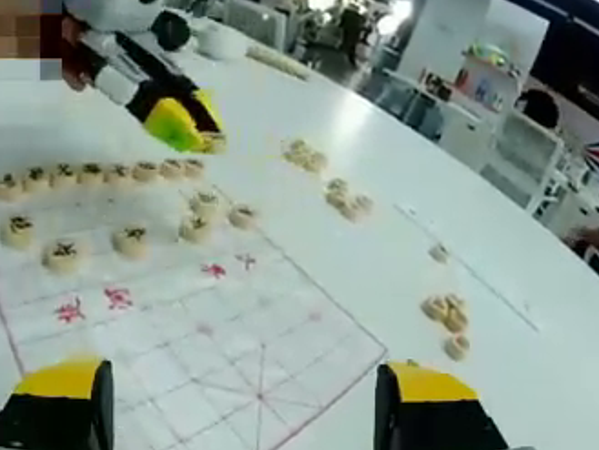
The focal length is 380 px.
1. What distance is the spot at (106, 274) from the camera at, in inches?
9.9 inches
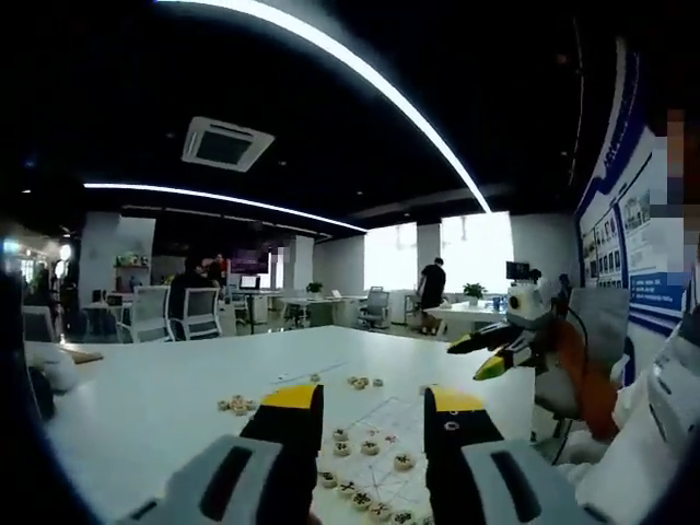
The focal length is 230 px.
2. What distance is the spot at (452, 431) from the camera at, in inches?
2.6 inches
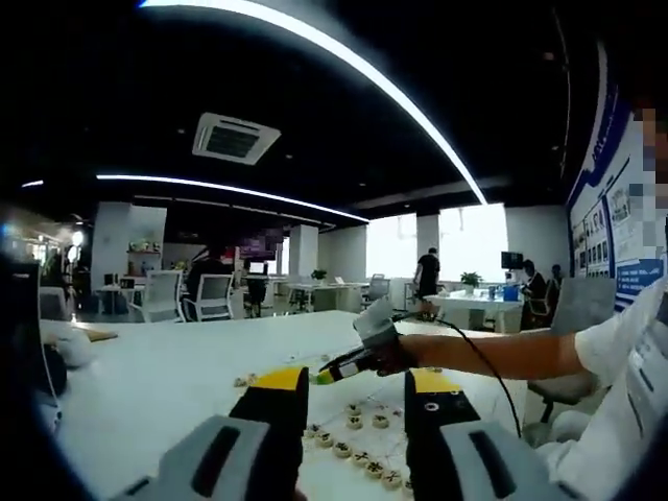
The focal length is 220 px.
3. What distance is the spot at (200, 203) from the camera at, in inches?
171.9 inches
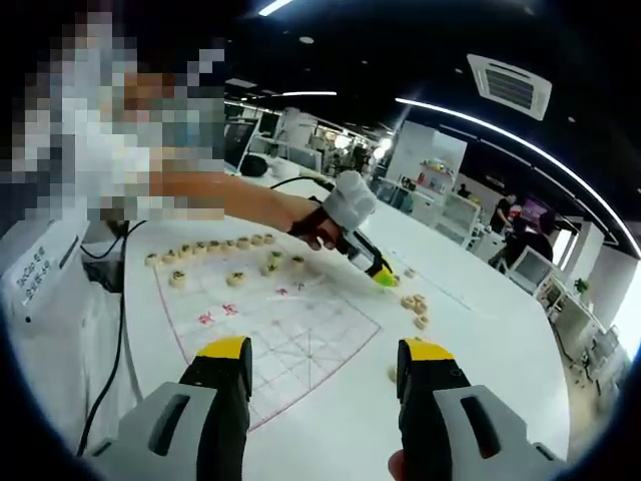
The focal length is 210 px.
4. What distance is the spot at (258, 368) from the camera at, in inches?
7.4 inches
